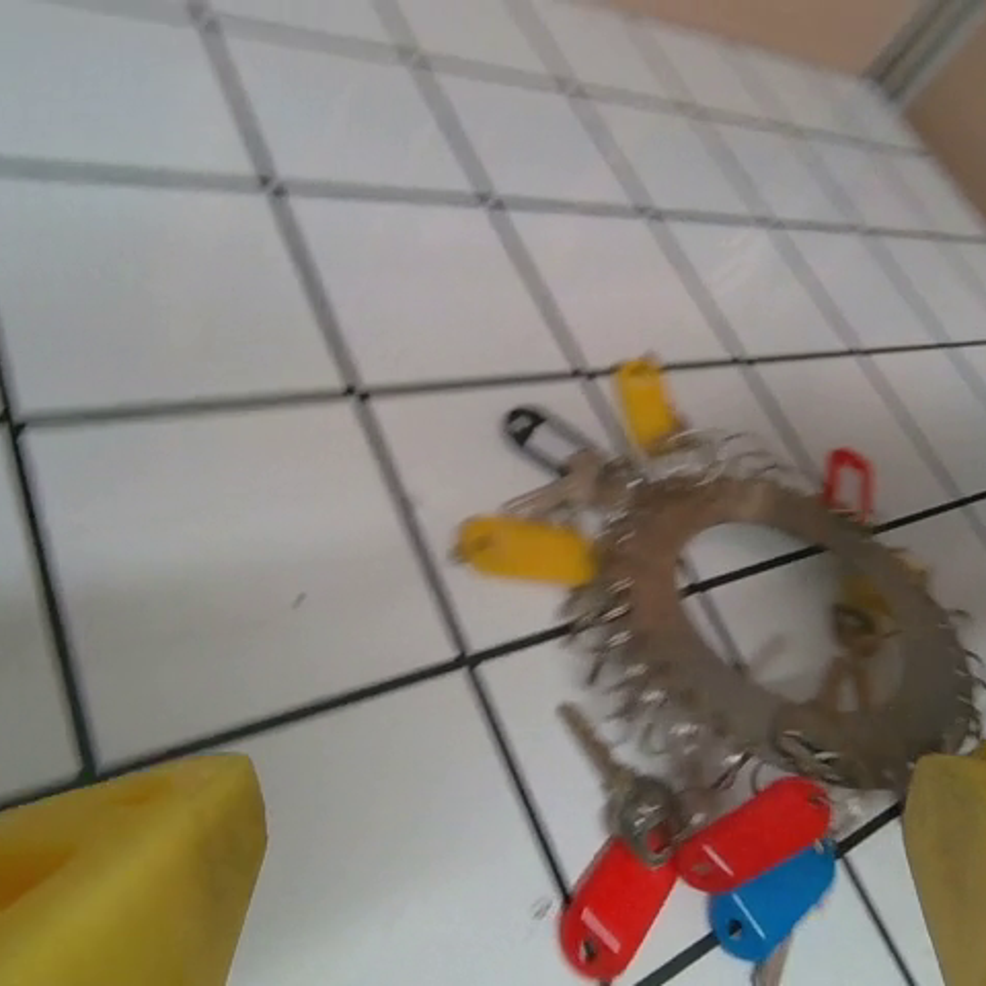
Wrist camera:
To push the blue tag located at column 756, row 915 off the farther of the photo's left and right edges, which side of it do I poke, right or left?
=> Right.
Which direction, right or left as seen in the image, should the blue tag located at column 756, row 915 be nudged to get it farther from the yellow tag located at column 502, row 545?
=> Right.
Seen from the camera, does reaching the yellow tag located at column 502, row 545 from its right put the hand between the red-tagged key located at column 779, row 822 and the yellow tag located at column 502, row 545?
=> Yes.
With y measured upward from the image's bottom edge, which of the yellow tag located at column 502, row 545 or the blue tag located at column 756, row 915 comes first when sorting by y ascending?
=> The blue tag.
